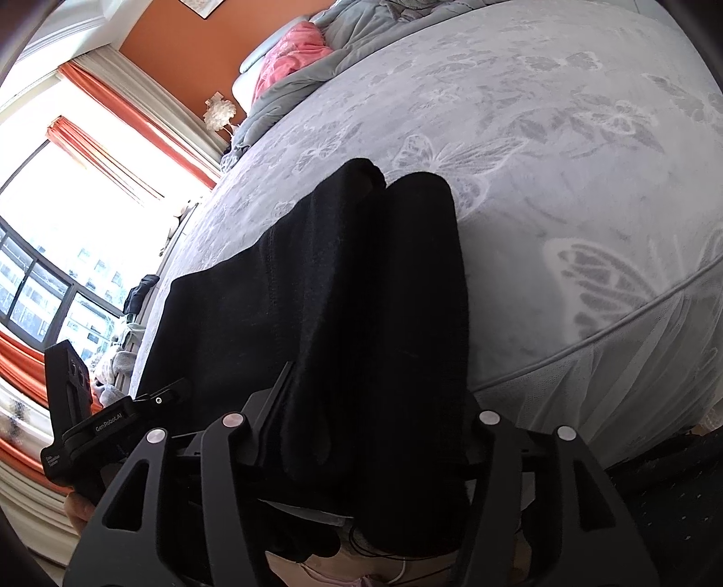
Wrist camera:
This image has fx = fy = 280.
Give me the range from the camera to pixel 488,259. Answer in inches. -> 5.1 inches
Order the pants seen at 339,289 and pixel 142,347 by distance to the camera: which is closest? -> the pants seen at 339,289
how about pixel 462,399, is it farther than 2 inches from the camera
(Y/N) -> Y
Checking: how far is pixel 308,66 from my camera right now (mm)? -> 894 millimeters
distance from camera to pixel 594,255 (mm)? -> 92 millimeters
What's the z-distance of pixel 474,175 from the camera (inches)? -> 6.5 inches
